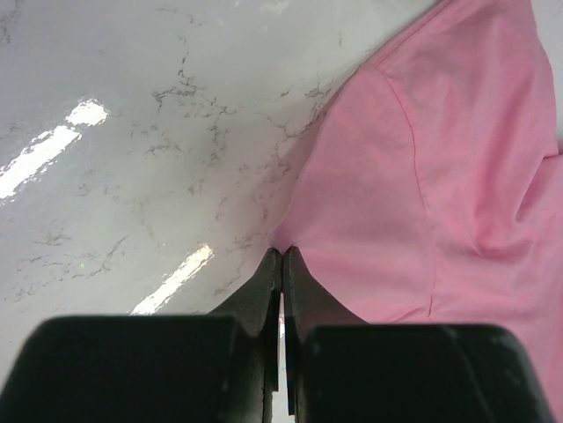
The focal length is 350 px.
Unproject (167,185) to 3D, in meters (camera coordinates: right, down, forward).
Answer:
(-0.070, -0.016, 0.201)

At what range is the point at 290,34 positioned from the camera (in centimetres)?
21.5

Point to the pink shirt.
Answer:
(440, 176)

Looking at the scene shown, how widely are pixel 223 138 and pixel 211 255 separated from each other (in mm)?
74

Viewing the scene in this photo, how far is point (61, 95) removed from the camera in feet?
0.56

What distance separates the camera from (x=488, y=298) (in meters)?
0.34

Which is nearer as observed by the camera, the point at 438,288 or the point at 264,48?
the point at 264,48

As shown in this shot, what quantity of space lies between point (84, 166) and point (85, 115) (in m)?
0.03

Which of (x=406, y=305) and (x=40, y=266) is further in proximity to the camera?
(x=406, y=305)

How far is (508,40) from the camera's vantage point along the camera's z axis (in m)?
0.28

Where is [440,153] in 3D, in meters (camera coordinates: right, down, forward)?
(0.125, -0.048, 0.278)

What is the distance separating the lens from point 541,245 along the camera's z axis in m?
0.36

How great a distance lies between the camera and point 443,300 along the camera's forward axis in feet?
1.04

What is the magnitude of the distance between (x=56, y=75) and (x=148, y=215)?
0.08 metres

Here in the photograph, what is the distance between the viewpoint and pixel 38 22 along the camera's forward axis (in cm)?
16.1

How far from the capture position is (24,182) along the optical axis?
0.561 ft

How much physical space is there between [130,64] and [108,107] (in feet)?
0.08

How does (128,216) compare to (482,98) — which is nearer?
(128,216)
